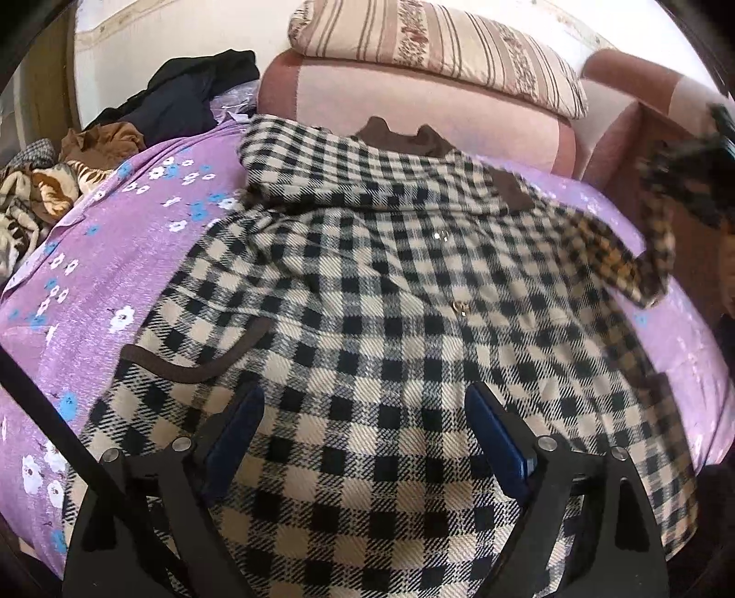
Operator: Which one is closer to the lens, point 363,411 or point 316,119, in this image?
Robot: Point 363,411.
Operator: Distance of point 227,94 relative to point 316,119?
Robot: About 298 mm.
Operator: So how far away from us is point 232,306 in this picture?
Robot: About 175 mm.
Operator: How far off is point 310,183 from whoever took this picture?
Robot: About 240 mm.
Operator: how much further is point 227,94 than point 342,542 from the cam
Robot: About 416 mm.
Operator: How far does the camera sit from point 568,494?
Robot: About 46 mm.
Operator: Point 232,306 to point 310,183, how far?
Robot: About 136 mm.
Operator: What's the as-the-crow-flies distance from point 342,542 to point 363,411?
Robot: About 70 mm.
